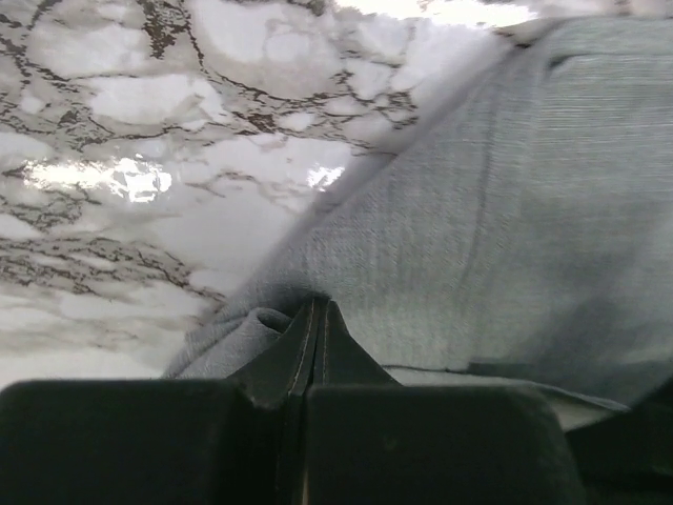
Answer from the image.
What's the distance from my viewpoint to the surface at column 129, row 31? Tell me briefly.
Somewhere near 3.9 inches.

What's the distance from my viewpoint to the surface at column 188, row 157? Tell me briefly.
Somewhere near 4.7 inches.

What's the distance from my viewpoint to the surface at column 13, row 369? Tell me briefly.
Somewhere near 5.6 inches.

What's the distance from my viewpoint to the surface at column 485, row 224? Tell me briefly.
Somewhere near 6.0 inches.

What's the distance from my viewpoint to the surface at column 63, row 109? Tell me briefly.
Somewhere near 4.1 inches.

What's the distance from my viewpoint to the surface at column 175, row 447? Tell me briefly.
Somewhere near 1.2 inches.

How far does the surface at column 285, row 130 lie from the point of view of this shot? Tell me briefly.
Looks like 4.8 inches.

